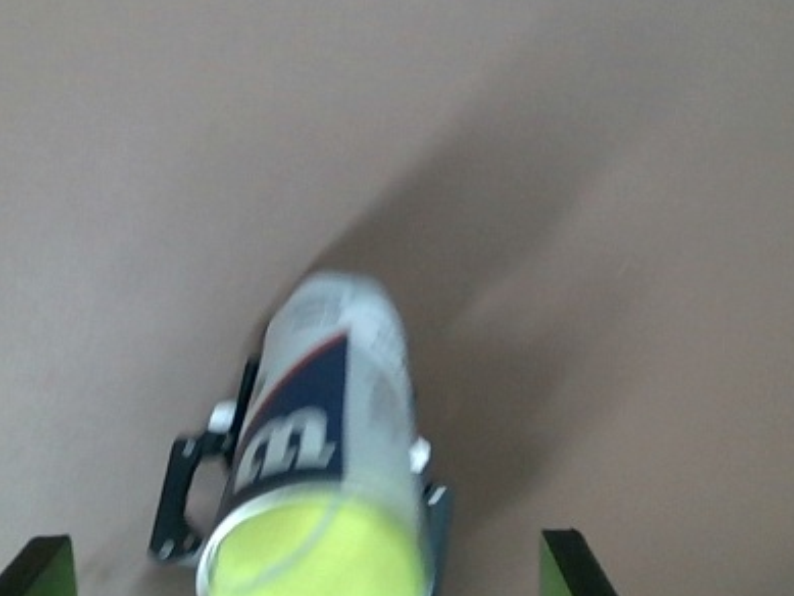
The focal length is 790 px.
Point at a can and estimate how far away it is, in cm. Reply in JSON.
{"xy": [313, 562], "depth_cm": 25.2}
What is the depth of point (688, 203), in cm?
43.4
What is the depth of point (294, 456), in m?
0.268
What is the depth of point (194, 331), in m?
0.454
